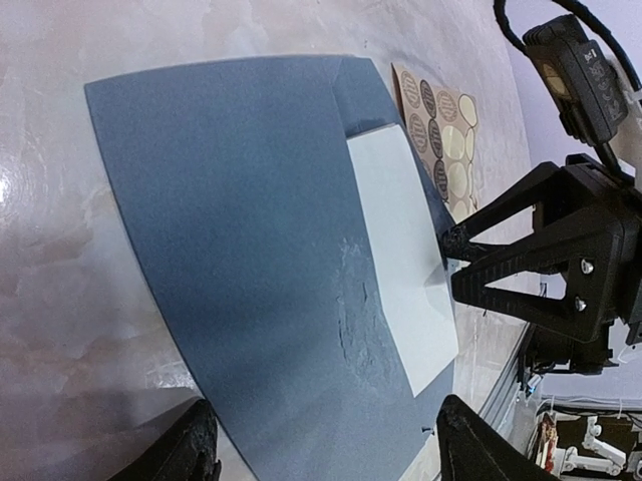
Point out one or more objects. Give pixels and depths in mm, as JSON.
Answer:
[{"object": "letter", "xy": [400, 261], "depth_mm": 173}, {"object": "envelope", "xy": [230, 251], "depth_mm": 106}]

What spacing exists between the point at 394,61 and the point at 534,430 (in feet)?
2.754

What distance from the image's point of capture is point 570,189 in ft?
0.494

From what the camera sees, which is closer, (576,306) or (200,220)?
(200,220)

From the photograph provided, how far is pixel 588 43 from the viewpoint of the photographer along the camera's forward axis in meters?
0.093

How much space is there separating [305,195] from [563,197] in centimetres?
14.1

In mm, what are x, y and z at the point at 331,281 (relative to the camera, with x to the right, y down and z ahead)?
(4, 16, 140)

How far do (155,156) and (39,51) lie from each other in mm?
46

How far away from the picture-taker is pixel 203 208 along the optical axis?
3.93 inches

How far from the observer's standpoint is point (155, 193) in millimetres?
89

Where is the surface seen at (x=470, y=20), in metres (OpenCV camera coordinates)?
(0.189, -0.280, 0.363)

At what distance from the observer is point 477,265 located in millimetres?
155

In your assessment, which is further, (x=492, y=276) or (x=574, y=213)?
(x=492, y=276)

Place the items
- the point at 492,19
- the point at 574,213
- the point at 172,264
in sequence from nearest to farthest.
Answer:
1. the point at 172,264
2. the point at 574,213
3. the point at 492,19

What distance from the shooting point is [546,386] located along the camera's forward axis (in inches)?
26.19

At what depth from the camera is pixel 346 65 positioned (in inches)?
6.09

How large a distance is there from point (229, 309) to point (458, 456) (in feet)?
0.257

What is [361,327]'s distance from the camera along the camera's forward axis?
0.501 feet
